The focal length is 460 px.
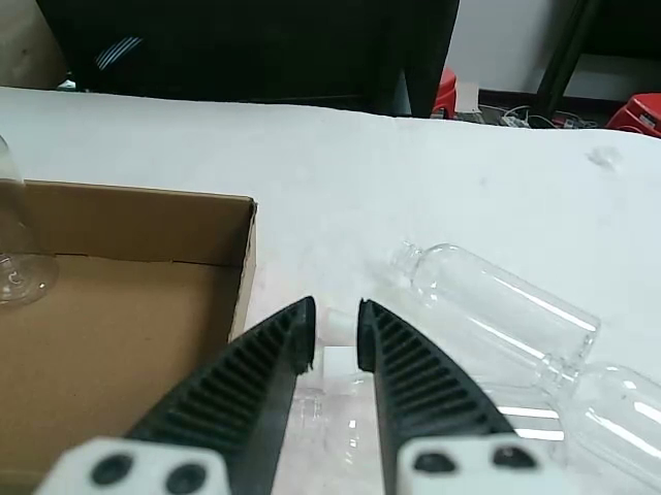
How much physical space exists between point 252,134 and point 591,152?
1.079 feet

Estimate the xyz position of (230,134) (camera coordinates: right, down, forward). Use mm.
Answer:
(-93, -98, 404)

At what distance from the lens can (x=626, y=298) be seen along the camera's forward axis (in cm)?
31.3

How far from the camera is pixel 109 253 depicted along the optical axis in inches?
10.57

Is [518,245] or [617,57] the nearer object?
[518,245]

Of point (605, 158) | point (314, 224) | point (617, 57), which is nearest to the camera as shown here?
point (314, 224)

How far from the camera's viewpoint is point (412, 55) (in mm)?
610

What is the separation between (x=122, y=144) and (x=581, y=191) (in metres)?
0.385

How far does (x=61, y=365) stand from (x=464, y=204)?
0.949 ft

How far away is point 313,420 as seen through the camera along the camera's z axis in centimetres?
22.2

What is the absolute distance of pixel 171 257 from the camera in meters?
0.271

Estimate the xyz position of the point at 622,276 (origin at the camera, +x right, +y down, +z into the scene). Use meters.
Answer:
(0.200, 0.020, 0.329)

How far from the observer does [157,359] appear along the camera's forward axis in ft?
0.764

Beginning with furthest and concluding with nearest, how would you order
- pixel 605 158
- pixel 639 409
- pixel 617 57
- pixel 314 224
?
pixel 617 57 > pixel 605 158 > pixel 314 224 > pixel 639 409

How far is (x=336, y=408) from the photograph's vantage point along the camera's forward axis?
0.228 metres

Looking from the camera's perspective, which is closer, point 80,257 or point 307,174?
point 80,257

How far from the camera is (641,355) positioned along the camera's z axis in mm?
278

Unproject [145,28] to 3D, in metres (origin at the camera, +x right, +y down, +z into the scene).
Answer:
(-0.222, -0.253, 0.538)

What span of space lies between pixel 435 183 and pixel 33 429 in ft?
1.026

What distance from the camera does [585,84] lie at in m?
1.857

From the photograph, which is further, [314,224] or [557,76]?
[557,76]

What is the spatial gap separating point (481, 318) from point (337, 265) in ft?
0.313

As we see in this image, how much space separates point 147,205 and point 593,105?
2096 mm
